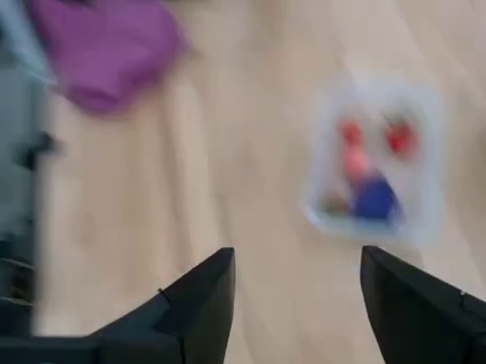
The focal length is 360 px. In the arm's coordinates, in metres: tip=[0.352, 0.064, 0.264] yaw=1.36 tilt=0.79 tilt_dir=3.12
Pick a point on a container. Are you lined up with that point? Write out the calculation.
Container: pixel (375, 160)
Spot straight below the gripper: (327, 329)
Offset right in the picture ≈ 0.067 m
Offset up in the picture ≈ 0.181 m
Picture right, in the arm's axes = (cos(yaw), sin(yaw)) = (cos(1.36), sin(1.36)) = (0.209, 0.978)
Picture up, in the arm's axes = (-sin(yaw), cos(yaw)) = (-0.978, 0.209)
Move = offset right × picture right + offset up × picture up = 0.067 × (0.209, 0.978) + 0.181 × (-0.978, 0.209) = (-0.163, 0.103) m
Target = tip + move = (0.352, 0.064) + (-0.163, 0.103) = (0.189, 0.167) m
Length of the move = √((-0.163)² + 0.103²) = 0.193 m
Lined up (within 0.02 m)? 0.193 ≥ 0.02, so no
